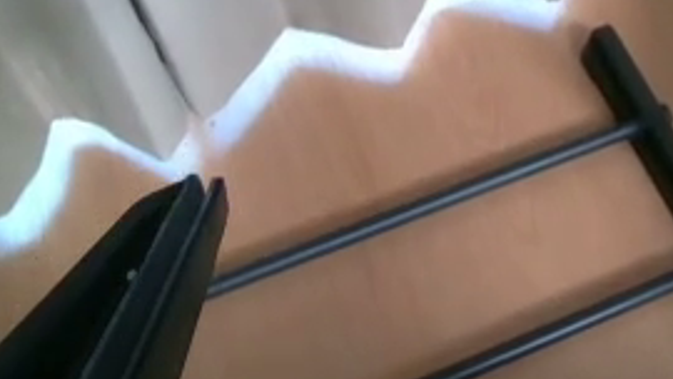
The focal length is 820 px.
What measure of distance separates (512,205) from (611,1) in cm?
28.9

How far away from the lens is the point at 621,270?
2.484ft

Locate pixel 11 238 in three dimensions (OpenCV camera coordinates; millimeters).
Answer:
(-307, 48, 838)

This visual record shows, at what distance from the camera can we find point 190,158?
34.17 inches

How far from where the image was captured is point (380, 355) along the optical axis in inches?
29.44

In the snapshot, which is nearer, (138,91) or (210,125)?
(138,91)

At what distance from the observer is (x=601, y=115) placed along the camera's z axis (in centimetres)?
84.0

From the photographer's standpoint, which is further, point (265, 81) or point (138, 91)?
point (265, 81)

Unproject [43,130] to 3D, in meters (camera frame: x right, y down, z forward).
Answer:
(-0.268, -0.054, 0.817)

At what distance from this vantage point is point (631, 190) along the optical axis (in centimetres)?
79.4

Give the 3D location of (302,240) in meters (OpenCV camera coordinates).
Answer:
(-0.030, 0.049, 0.809)

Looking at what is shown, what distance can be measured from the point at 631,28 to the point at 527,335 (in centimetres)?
38.6

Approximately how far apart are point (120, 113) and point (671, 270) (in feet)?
1.725

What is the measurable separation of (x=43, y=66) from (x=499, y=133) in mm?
428

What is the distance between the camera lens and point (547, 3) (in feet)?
3.002

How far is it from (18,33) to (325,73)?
1.011ft

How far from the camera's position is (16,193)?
2.726 feet

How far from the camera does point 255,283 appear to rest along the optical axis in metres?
0.794

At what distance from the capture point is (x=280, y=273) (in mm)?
797

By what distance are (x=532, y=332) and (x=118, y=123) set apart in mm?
423
